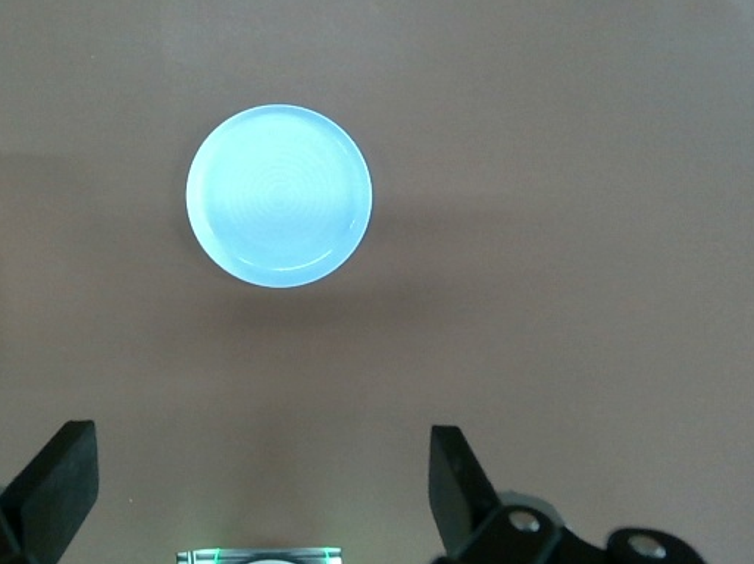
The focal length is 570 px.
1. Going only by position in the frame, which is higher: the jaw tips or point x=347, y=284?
point x=347, y=284
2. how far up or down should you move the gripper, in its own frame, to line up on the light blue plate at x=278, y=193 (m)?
up by 0.050 metres
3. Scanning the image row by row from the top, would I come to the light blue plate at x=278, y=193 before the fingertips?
yes
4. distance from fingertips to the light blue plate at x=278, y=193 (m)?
0.431 metres
